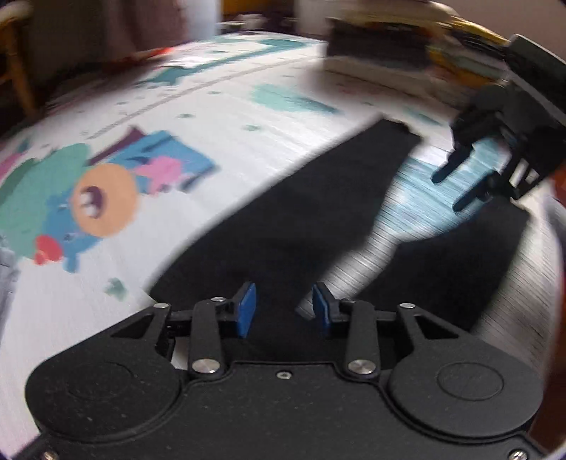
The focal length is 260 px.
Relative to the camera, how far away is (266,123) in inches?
15.17

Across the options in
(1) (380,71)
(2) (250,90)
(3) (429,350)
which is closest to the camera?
(3) (429,350)

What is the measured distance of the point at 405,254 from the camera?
0.787 feet

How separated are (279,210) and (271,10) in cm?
164.8

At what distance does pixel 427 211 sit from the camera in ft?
0.927

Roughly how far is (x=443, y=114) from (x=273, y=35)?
875 mm

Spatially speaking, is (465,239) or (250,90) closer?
(465,239)

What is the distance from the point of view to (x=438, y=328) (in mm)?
75

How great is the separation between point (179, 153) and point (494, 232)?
0.439 meters

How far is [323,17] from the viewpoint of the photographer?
1119 millimetres

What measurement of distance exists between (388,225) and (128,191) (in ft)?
1.000

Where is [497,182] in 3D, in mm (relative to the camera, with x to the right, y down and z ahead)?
(201, -43, 182)

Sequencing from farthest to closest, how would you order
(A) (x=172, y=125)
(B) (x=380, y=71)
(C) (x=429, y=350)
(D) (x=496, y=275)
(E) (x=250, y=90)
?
(B) (x=380, y=71), (E) (x=250, y=90), (A) (x=172, y=125), (D) (x=496, y=275), (C) (x=429, y=350)

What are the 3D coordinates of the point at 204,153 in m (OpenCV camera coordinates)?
(-0.105, -0.100, 0.328)

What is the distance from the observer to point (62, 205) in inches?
10.22

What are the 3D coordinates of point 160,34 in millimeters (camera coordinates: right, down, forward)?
(-418, -657, 634)

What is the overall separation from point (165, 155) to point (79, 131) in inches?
10.86

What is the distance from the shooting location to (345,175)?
30.8 centimetres

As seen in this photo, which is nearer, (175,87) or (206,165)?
(206,165)

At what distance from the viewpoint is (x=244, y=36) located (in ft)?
3.090

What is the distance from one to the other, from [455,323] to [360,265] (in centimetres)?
10.9

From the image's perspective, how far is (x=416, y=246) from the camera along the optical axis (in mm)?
246

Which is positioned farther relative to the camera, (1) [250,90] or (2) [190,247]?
(1) [250,90]
